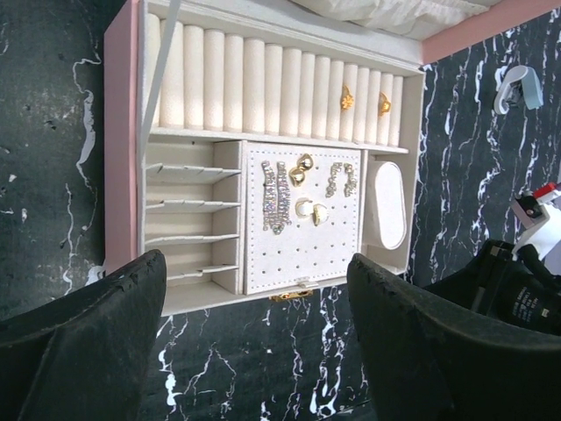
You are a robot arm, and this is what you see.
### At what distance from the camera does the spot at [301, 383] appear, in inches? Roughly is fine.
15 in

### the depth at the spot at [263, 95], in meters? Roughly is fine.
0.24 m

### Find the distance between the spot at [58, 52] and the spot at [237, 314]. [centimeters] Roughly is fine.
24 cm

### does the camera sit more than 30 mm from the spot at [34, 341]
yes

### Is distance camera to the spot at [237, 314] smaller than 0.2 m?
no

